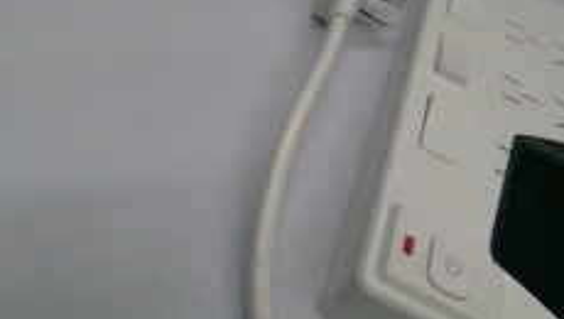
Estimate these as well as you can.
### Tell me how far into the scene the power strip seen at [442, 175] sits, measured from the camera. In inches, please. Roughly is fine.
7 in

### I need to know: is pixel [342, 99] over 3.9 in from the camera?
Yes

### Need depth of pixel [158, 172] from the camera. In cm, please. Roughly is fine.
18 cm

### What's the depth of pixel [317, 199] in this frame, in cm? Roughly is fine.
20 cm

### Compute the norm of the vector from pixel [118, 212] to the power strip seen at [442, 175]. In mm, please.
109 mm

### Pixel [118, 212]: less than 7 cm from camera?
No

